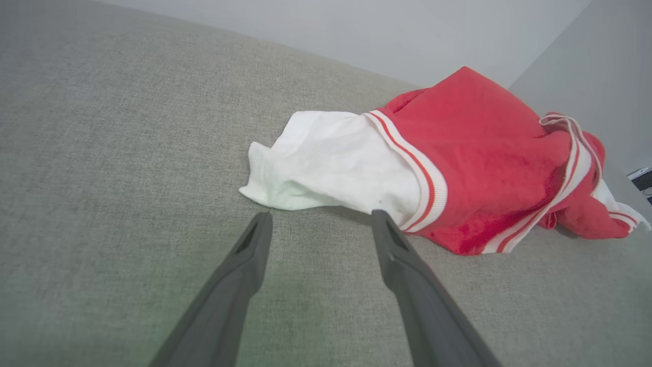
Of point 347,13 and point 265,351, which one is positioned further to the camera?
point 347,13

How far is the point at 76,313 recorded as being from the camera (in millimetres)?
116

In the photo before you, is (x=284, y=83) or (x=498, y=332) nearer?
(x=498, y=332)

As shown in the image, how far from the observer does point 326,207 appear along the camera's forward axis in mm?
190

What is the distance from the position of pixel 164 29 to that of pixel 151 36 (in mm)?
25

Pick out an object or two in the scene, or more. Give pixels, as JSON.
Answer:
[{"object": "garment", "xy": [458, 158]}]

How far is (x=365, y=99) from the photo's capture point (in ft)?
1.000

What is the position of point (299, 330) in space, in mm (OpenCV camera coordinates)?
(-13, 86, 139)

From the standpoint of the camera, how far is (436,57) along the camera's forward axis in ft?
1.651

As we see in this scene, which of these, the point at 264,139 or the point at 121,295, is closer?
the point at 121,295

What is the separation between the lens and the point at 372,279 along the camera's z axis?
16.7 centimetres

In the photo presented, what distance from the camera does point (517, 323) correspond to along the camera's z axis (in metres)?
0.180

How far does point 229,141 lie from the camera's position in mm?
204

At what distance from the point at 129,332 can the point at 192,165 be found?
0.105m

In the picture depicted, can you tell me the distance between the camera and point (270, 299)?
0.143m

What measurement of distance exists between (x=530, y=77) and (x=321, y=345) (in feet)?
2.257

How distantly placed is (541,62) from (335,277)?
0.653 meters

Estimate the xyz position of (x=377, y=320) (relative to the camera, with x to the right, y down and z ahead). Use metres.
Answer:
(0.033, 0.089, 0.154)
